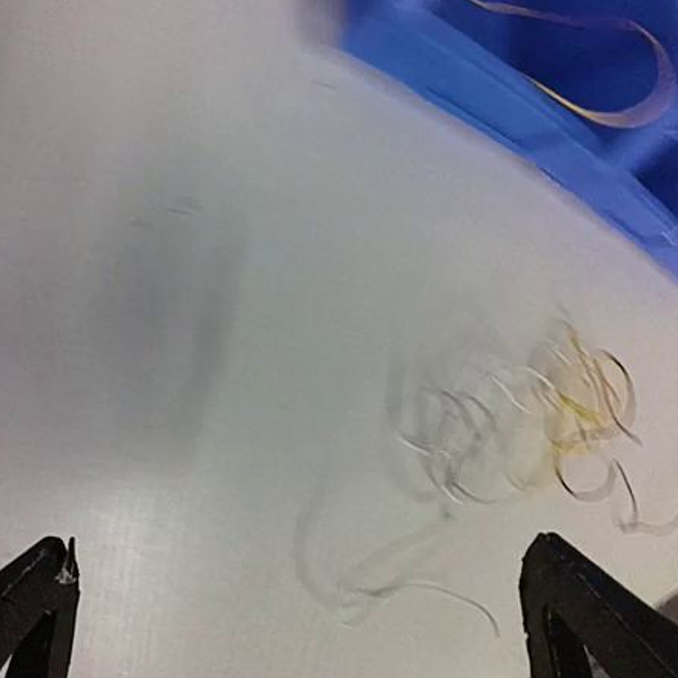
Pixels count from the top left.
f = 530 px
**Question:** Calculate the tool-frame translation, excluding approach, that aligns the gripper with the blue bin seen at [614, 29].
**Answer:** right: 0.172 metres, up: 0.129 metres

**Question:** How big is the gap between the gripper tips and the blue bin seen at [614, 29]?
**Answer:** 0.297 metres

